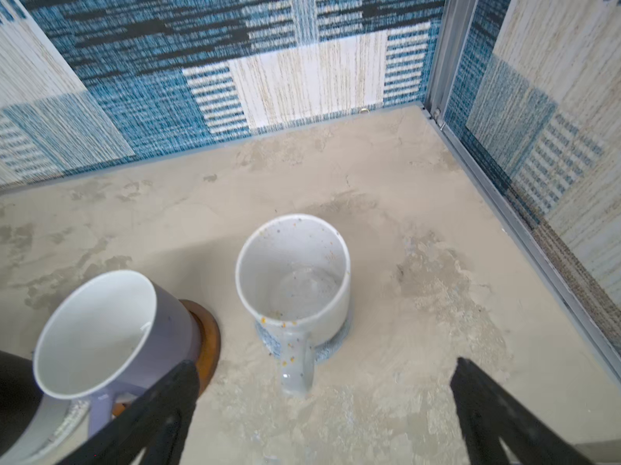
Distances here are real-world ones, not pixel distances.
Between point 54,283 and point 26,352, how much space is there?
0.079 m

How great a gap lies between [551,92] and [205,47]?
1.489 ft

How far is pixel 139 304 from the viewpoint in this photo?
0.262 meters

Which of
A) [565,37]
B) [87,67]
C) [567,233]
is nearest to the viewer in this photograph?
[565,37]

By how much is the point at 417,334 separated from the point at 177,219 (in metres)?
0.343

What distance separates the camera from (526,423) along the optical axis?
6.3cm

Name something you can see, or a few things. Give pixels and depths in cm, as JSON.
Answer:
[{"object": "lavender mug", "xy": [118, 342], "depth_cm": 26.4}, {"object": "speckled white mug", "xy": [296, 278], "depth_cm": 29.2}, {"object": "wooden coaster", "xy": [207, 334], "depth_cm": 27.9}]

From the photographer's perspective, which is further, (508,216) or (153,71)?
(153,71)

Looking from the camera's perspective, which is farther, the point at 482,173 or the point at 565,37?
the point at 482,173

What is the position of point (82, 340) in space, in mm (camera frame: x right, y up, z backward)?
(-192, -85, -234)

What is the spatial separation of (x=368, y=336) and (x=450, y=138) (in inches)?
15.12

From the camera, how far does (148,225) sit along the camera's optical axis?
38.7cm

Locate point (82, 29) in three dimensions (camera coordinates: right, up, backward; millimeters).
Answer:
(-300, 251, -362)

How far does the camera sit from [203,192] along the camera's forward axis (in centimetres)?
41.1

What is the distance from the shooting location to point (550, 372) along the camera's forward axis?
0.749 ft

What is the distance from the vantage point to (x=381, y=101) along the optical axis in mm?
490

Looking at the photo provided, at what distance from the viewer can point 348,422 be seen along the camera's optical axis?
0.231m

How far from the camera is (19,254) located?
391 mm
